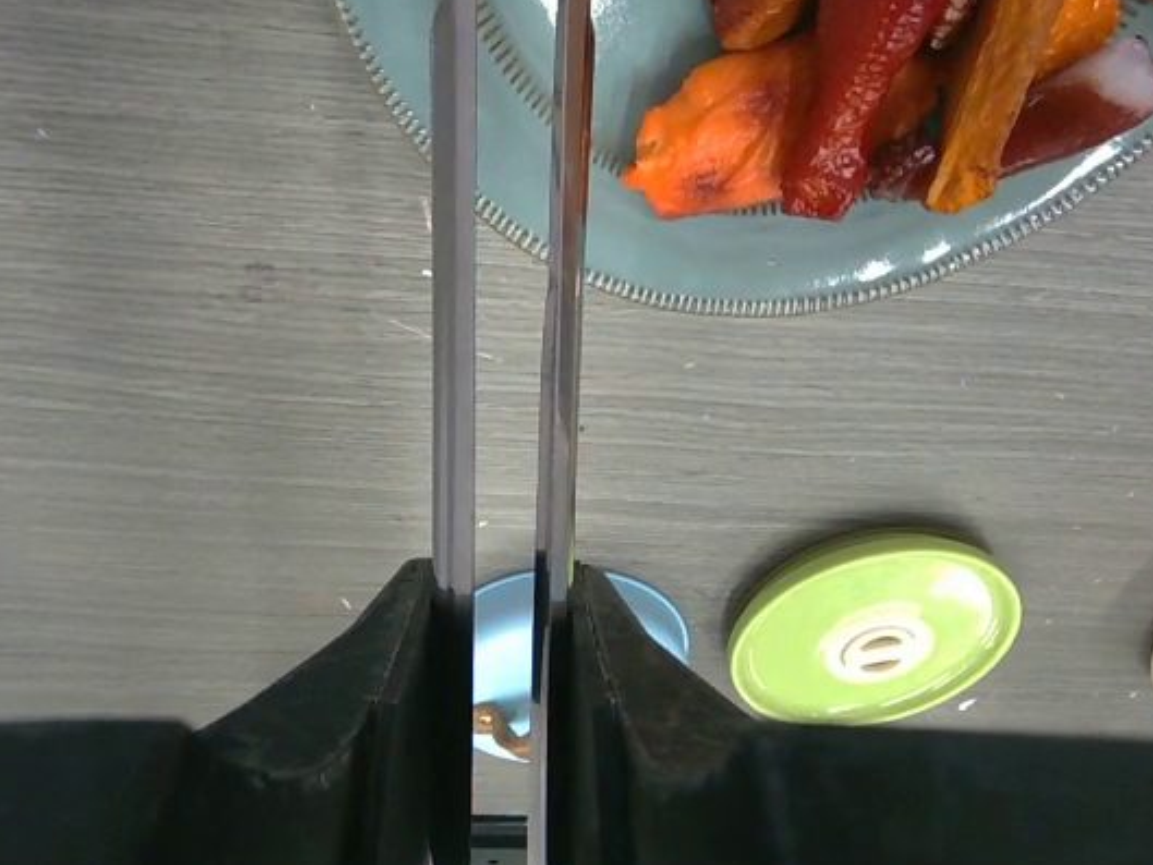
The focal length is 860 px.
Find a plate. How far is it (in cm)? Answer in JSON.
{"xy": [881, 624], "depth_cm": 34.4}
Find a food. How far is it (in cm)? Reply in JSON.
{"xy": [814, 116], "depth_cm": 18.1}
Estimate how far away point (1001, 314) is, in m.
0.261
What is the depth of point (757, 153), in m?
0.197
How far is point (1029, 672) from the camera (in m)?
0.387
